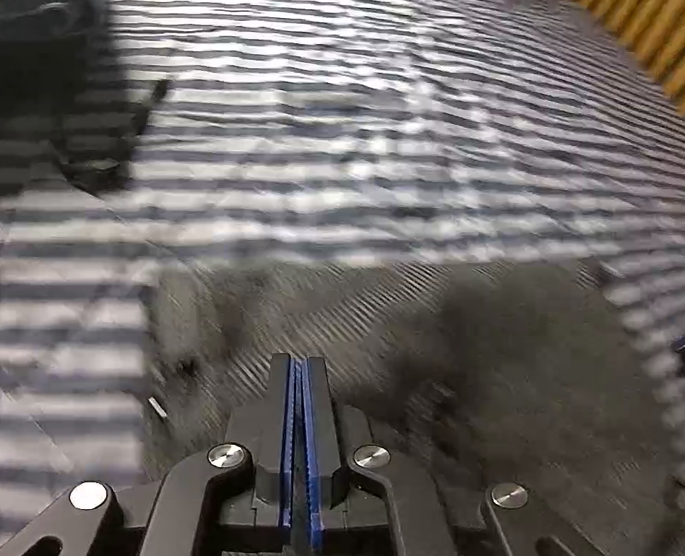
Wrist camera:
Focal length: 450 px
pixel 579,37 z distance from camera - 655 mm.
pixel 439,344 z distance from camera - 243 mm.
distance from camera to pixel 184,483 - 61 mm.
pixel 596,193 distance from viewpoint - 395 mm.
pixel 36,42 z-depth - 216 mm.
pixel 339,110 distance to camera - 330 mm.
